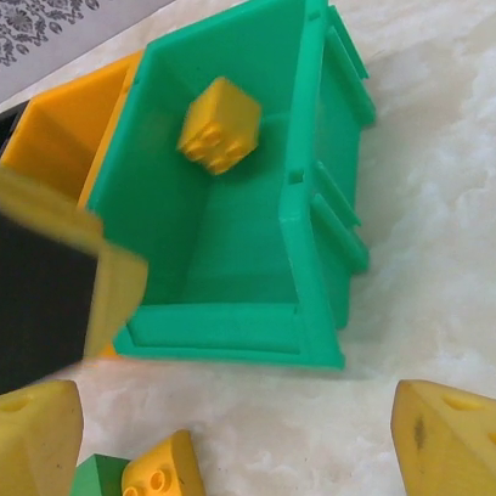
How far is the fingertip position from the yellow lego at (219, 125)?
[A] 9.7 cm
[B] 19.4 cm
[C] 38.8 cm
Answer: B
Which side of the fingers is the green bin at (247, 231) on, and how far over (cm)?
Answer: right: 0.7 cm
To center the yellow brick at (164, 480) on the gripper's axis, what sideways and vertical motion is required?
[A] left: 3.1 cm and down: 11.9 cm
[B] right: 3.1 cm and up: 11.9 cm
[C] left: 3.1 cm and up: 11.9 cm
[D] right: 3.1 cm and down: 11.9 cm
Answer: A
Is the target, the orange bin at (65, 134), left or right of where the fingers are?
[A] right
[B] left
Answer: B
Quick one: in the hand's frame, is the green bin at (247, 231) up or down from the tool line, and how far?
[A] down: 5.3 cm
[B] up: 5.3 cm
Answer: A
